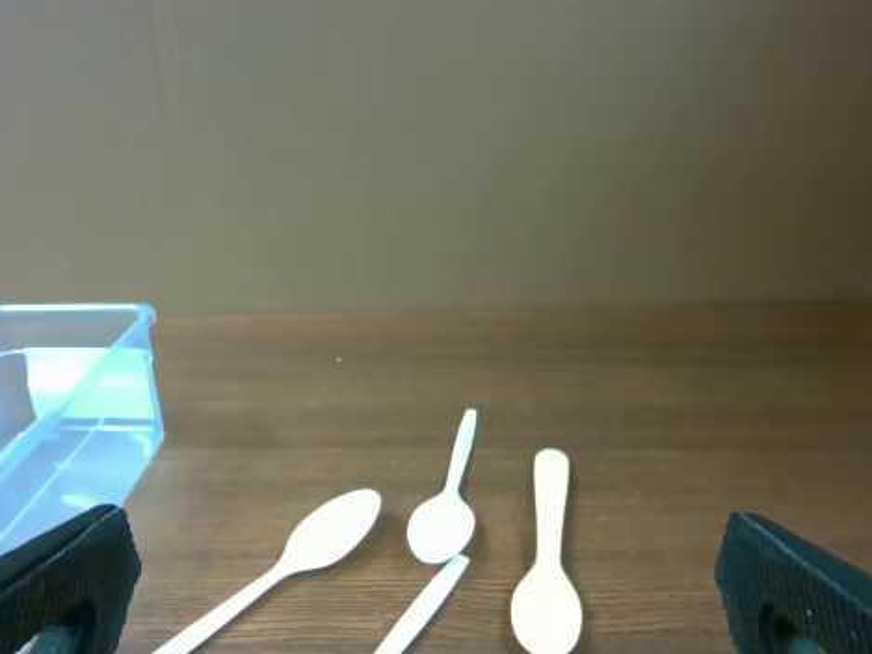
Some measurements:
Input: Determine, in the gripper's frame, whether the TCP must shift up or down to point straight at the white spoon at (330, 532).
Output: down
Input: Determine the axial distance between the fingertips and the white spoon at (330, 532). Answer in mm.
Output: 191
